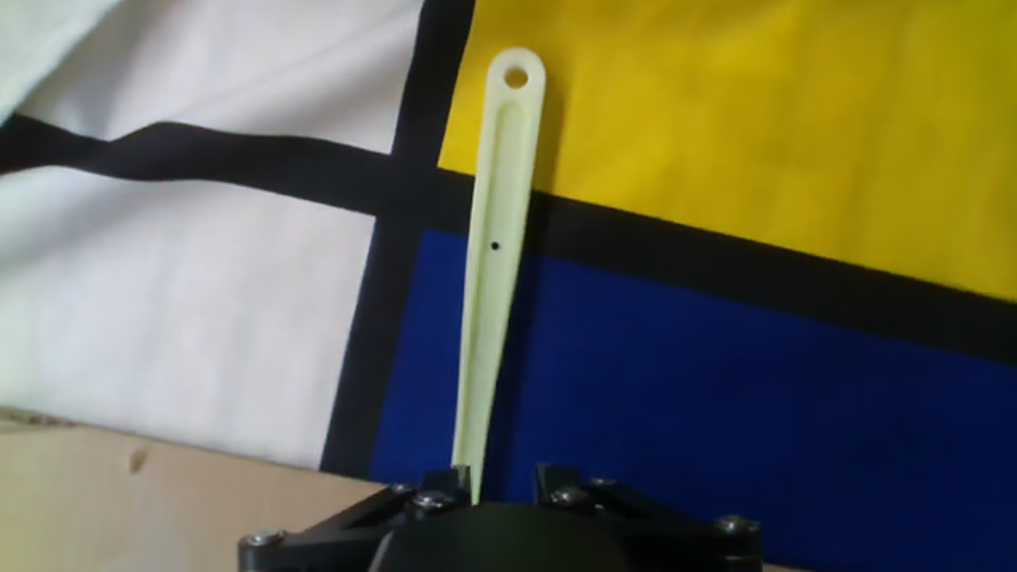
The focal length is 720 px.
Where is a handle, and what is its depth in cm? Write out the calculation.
Pixel: (494, 239)
Edges: (466, 272), (516, 277)
Size in the image = sqrt((516 - 466)^2 + (277 - 272)^2) = 50 px
Actual size: about 2.1 cm
Distance = focal length * actual size / size in the image = 720 * 2.1 / 50 = 30.2 cm
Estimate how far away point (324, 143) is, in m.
0.301
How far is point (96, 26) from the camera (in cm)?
29.2
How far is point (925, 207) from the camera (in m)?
0.300
